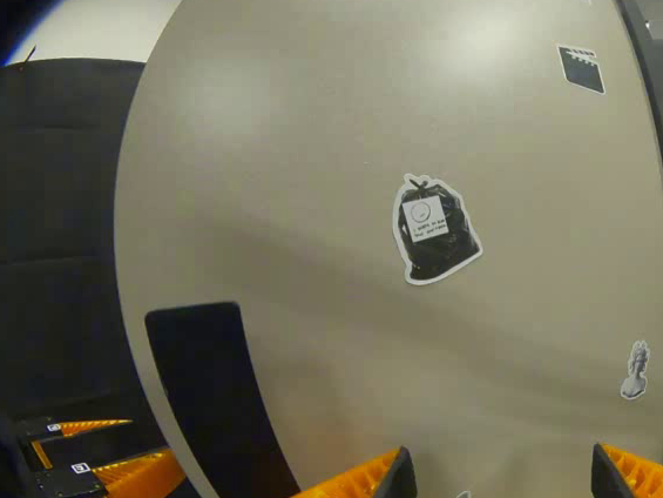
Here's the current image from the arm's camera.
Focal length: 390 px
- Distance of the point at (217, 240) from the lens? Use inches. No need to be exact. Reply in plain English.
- The depth of the point at (217, 240) is 5 inches.
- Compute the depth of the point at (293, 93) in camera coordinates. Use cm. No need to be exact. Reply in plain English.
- The range from the camera to the point at (293, 93) is 14 centimetres.
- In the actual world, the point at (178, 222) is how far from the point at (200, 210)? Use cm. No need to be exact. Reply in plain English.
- The segment joining the point at (178, 222) and the point at (200, 210) has a length of 1 centimetre.
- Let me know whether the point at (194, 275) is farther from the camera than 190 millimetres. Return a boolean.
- false
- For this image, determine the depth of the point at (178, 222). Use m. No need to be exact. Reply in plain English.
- The point at (178, 222) lies at roughly 0.13 metres from the camera.
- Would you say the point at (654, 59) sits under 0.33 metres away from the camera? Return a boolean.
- true
